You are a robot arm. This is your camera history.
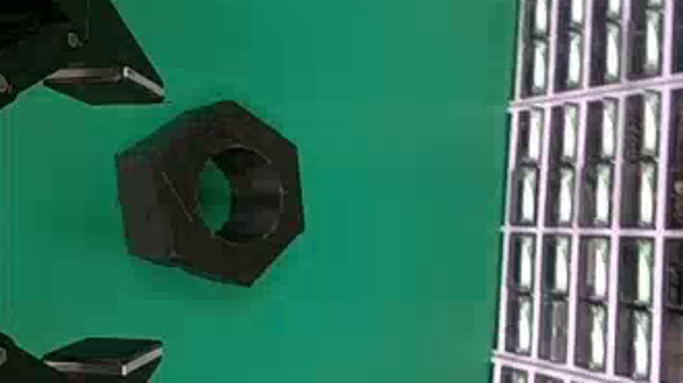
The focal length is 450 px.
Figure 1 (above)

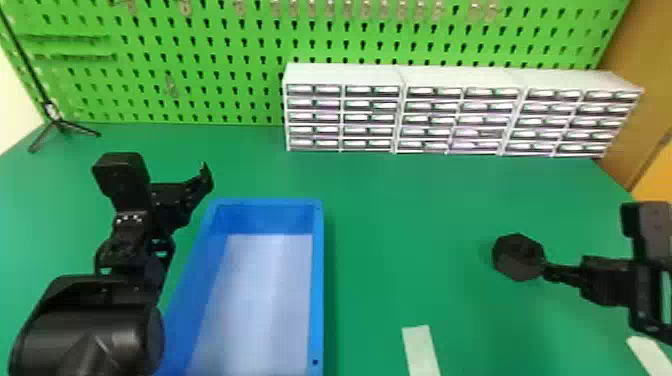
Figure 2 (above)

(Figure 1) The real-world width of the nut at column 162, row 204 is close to 4 inches.
